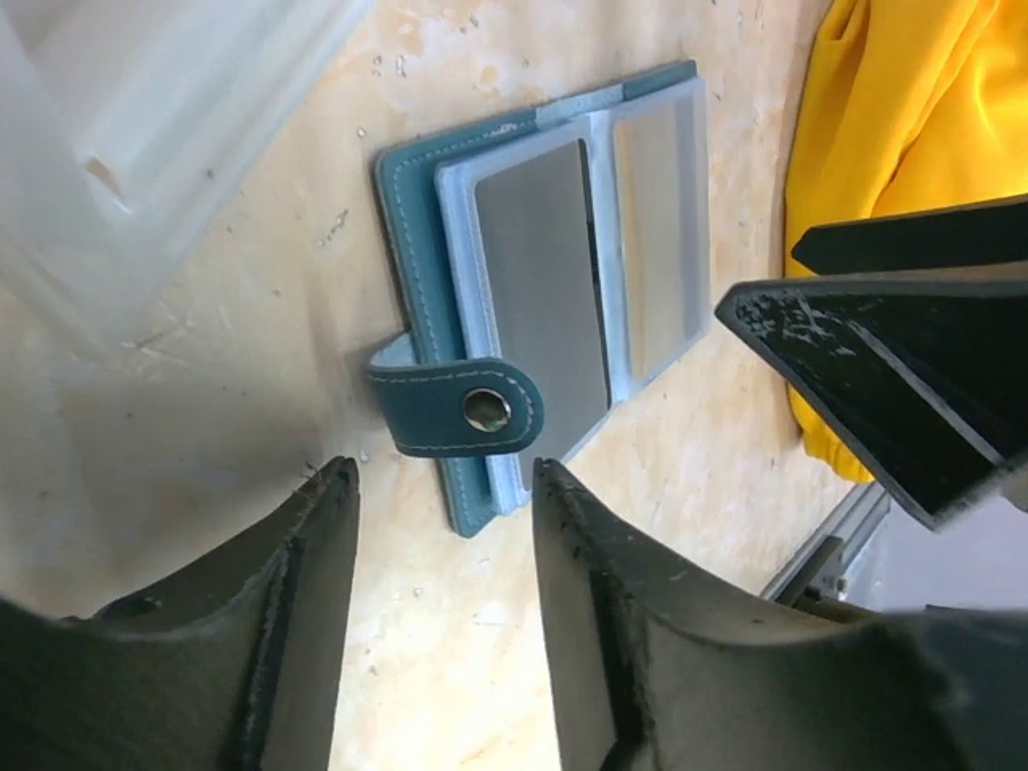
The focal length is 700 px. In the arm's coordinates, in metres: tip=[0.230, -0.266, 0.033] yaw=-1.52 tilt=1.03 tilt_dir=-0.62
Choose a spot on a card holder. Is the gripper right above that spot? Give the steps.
Card holder: pixel (481, 365)
Going straight down, the gripper lands at: (430, 472)
Error right in the image ≈ -0.004 m
Error up in the image ≈ 0.025 m
Image right, in the arm's axes = (cos(yaw), sin(yaw)) = (cos(-1.52), sin(-1.52)) = (0.051, -0.999)
Image up, in the arm's axes = (-sin(yaw), cos(yaw)) = (0.999, 0.051)
Move = error right · image right + error up · image up = -0.004 · (0.051, -0.999) + 0.025 · (0.999, 0.051) = (0.025, 0.005) m
Goal = tip + move = (0.230, -0.266) + (0.025, 0.005) = (0.255, -0.261) m
Length of the move = √(0.025² + 0.005²) = 0.025 m
Lined up (within 0.02 m)? 0.025 ≥ 0.02, so no
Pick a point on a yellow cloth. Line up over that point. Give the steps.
Yellow cloth: pixel (954, 116)
Going straight down, the gripper lands at: (430, 472)
Error right in the image ≈ 0.297 m
Error up in the image ≈ 0.122 m
Image right, in the arm's axes = (cos(yaw), sin(yaw)) = (cos(-1.52), sin(-1.52)) = (0.051, -0.999)
Image up, in the arm's axes = (-sin(yaw), cos(yaw)) = (0.999, 0.051)
Move = error right · image right + error up · image up = 0.297 · (0.051, -0.999) + 0.122 · (0.999, 0.051) = (0.137, -0.290) m
Goal = tip + move = (0.230, -0.266) + (0.137, -0.290) = (0.367, -0.556) m
Length of the move = √(0.137² + (-0.290)²) = 0.321 m
Lined up before moving (within 0.02 m)? 0.321 ≥ 0.02, so no
